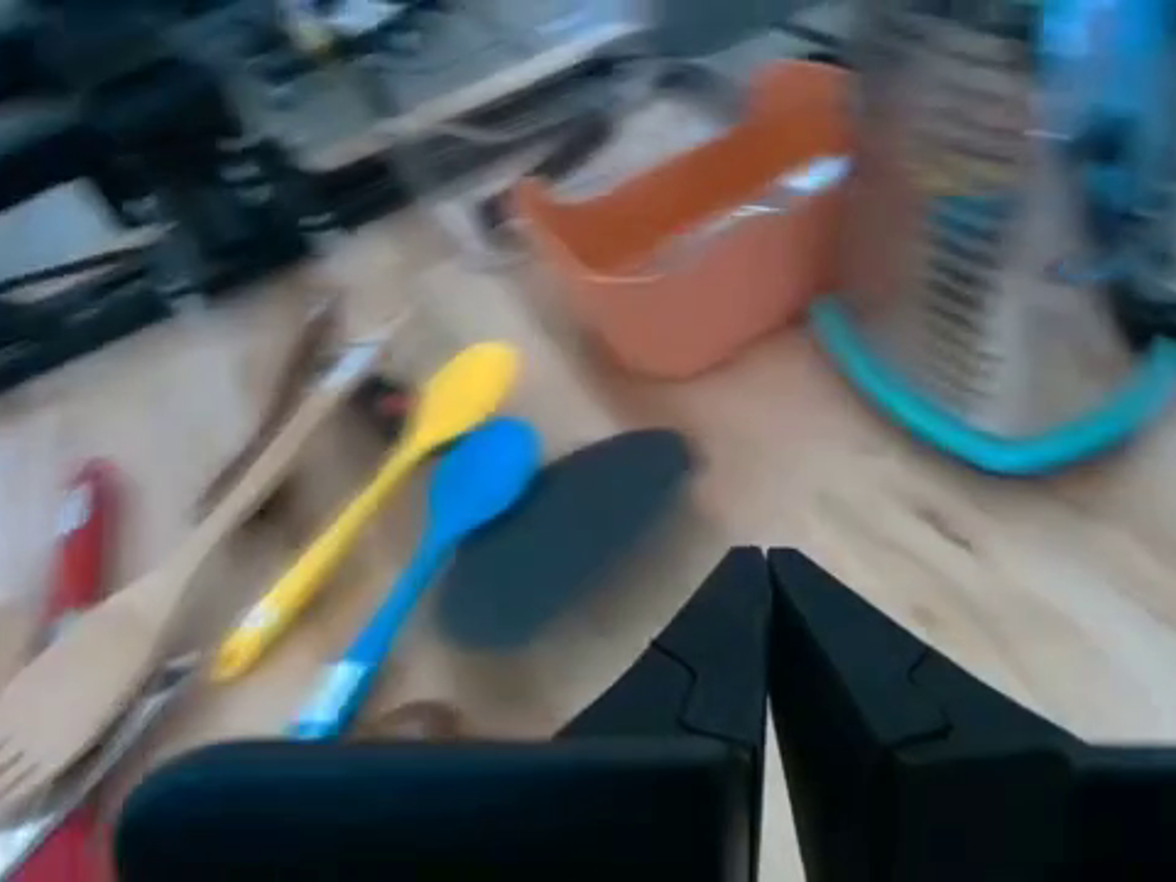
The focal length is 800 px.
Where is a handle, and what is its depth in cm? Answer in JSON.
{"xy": [280, 603], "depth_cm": 35.7}
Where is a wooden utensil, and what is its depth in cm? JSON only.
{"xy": [67, 694], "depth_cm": 33.3}
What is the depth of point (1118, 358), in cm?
32.1
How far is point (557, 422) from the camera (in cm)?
42.4
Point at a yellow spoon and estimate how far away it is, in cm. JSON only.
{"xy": [464, 390], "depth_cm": 40.3}
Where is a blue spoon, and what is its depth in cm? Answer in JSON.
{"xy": [486, 466], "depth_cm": 38.1}
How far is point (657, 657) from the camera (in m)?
0.072
